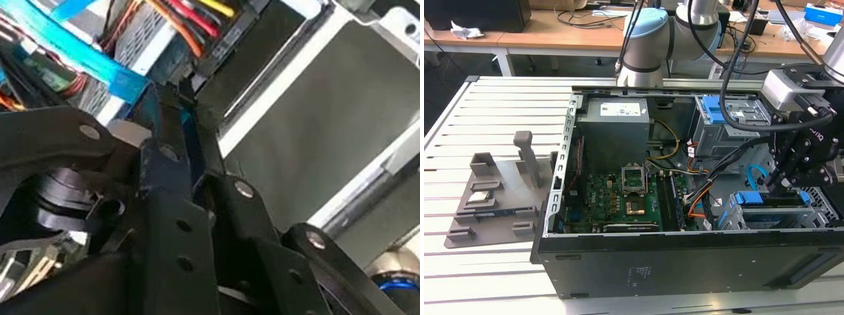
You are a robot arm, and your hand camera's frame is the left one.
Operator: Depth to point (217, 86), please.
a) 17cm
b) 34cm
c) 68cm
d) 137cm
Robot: a) 17cm
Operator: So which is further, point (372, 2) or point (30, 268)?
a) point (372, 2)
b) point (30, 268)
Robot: b) point (30, 268)
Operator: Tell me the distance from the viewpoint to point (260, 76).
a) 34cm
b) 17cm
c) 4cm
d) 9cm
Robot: b) 17cm
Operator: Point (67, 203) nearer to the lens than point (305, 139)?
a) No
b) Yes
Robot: b) Yes
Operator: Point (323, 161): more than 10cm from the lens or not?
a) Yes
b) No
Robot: a) Yes
